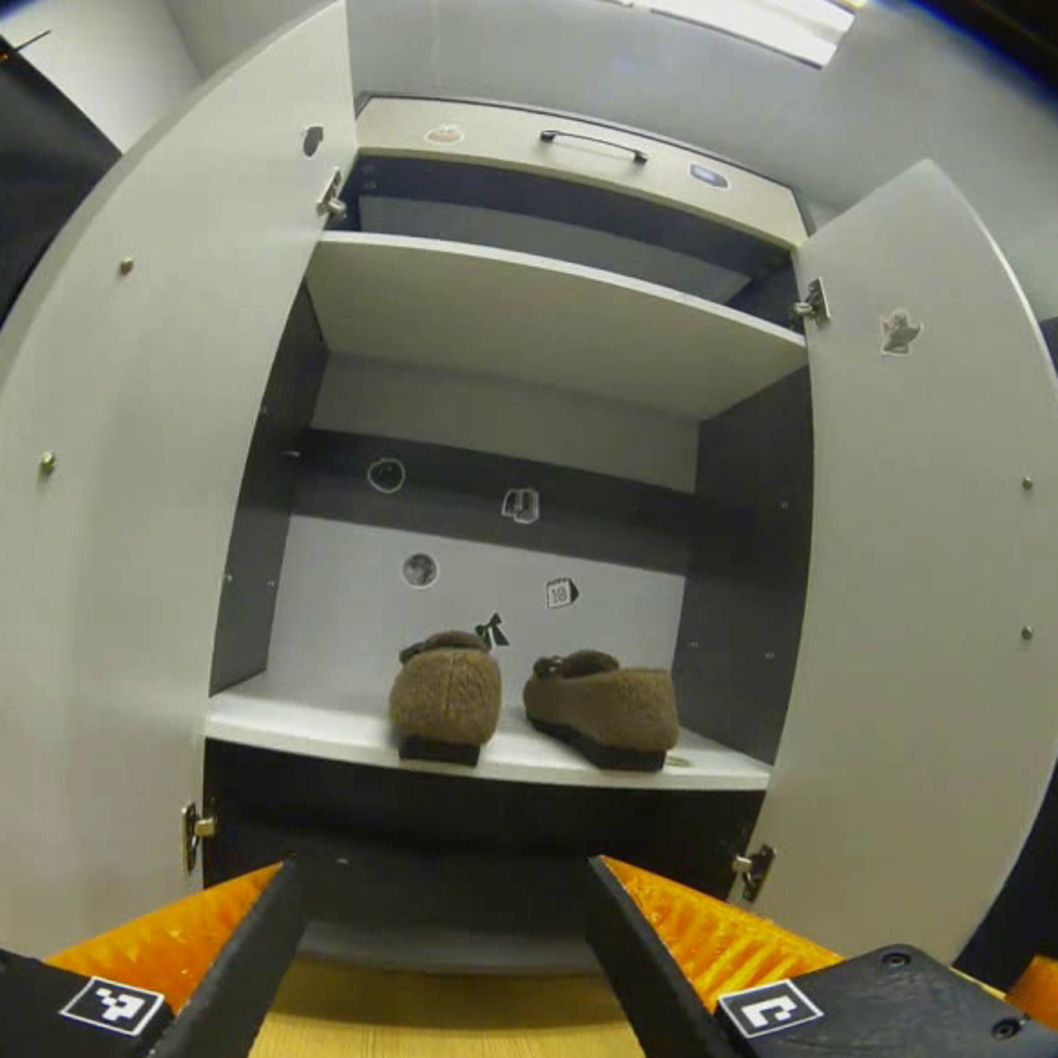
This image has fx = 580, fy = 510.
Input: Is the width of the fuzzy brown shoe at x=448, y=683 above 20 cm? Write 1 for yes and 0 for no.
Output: 0
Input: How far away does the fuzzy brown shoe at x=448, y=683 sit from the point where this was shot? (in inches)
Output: I'd estimate 14.2 in.
